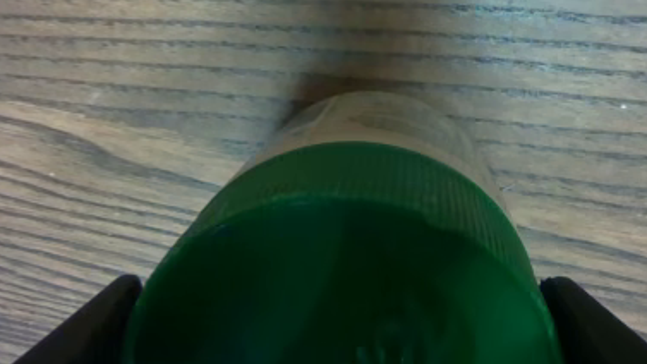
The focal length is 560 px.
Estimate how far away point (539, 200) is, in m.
0.16
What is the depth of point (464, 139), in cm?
15.1
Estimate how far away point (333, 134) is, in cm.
10.3
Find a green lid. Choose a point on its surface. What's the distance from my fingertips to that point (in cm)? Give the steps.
Where the fingertips would meet: at (359, 308), depth ≈ 9.5 cm
Green lid: at (340, 301), depth ≈ 7.1 cm
Ahead = object depth - fingertip depth = 7.1 - 9.5 = -2.4 cm
Right of the fingertips ≈ -0.2 cm
Down from the fingertips ≈ -1.0 cm
Straight-line distance = sqrt(ahead^2 + right^2 + down^2) = sqrt((-2.4)^2 + (-0.2)^2 + (-1.0)^2) = 2.6 cm
